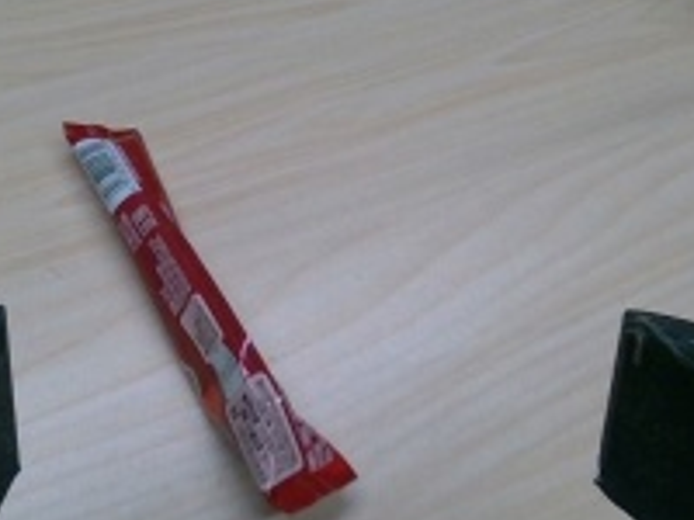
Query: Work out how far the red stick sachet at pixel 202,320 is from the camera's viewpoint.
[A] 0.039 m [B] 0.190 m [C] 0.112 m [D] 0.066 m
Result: [B] 0.190 m
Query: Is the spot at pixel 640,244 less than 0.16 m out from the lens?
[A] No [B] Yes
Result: [A] No
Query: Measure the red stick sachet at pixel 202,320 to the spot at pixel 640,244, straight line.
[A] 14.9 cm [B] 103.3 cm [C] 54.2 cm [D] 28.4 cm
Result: [A] 14.9 cm
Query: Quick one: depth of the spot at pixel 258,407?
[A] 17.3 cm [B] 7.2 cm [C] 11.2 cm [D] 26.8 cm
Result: [A] 17.3 cm
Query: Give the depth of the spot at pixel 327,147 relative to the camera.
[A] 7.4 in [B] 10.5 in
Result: [B] 10.5 in
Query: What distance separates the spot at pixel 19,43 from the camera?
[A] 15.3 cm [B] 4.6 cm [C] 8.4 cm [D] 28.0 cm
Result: [D] 28.0 cm
